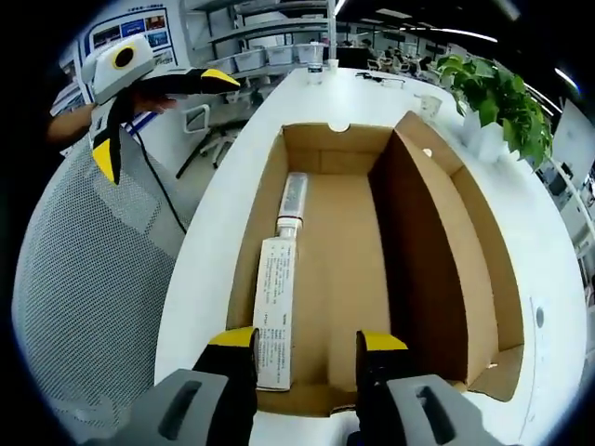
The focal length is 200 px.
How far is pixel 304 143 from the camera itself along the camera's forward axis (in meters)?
0.24

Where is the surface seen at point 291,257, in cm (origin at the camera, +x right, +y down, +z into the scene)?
(-1.2, 1.5, 15.1)

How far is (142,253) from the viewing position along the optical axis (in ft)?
0.64

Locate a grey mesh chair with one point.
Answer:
[84,308]

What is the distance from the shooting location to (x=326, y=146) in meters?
0.25

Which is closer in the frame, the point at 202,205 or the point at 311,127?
the point at 311,127

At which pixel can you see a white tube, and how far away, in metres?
(279, 308), 0.130 metres

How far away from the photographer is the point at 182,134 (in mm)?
1494

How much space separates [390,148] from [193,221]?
30.0 cm

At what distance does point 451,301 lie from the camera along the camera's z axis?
0.11 m

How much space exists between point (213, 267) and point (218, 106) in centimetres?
208.6

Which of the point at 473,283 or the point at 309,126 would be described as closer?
the point at 473,283

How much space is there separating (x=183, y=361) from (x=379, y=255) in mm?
257

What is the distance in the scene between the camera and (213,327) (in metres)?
0.18

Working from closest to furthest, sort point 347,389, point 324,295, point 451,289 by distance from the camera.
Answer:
1. point 451,289
2. point 347,389
3. point 324,295

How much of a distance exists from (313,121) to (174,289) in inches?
17.47

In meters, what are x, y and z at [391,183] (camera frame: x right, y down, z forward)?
(0.109, -0.071, 0.229)

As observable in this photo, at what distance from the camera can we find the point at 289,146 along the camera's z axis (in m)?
0.24

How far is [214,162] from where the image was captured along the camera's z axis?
1551mm
